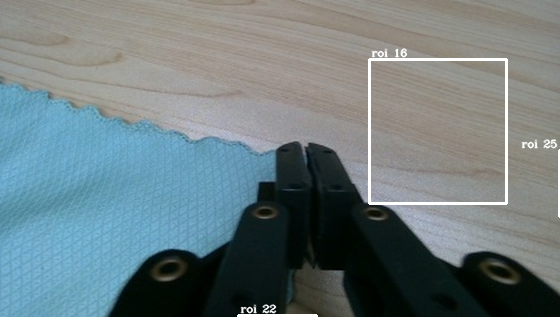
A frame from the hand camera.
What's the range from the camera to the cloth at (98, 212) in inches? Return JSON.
{"result_in": 4.2}
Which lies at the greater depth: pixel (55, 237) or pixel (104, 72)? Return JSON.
{"result": "pixel (104, 72)"}
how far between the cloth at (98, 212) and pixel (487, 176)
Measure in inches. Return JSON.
{"result_in": 6.0}
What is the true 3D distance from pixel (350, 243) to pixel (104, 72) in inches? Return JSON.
{"result_in": 5.4}
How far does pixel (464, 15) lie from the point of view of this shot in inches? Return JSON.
{"result_in": 6.2}
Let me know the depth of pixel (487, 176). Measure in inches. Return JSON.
{"result_in": 4.5}
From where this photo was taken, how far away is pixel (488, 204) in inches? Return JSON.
{"result_in": 4.3}
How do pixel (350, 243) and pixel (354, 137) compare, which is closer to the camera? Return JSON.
{"result": "pixel (350, 243)"}
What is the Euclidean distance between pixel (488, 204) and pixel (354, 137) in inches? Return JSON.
{"result_in": 2.2}
